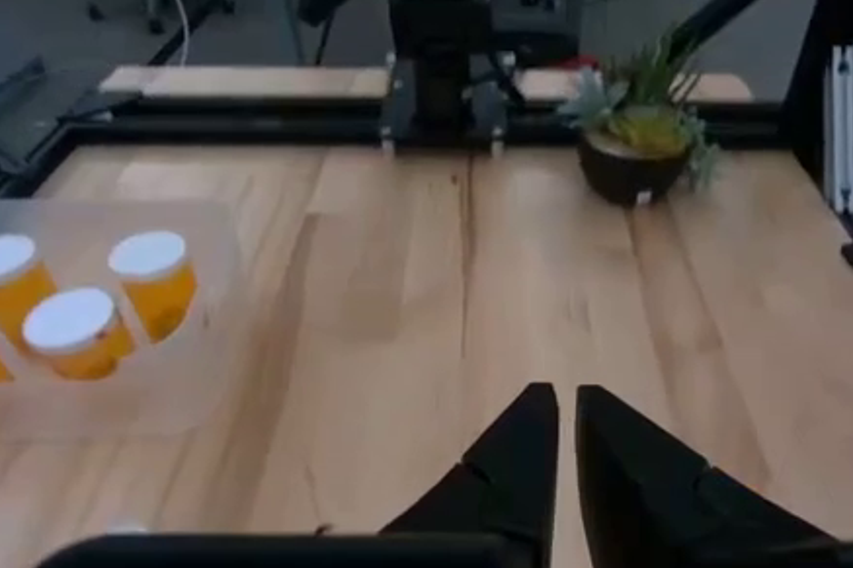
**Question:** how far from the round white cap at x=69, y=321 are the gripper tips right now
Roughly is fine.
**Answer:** Estimated at 35 cm.

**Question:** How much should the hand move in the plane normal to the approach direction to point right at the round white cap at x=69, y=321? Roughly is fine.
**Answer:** Go 26 cm to the left and 7 cm down.

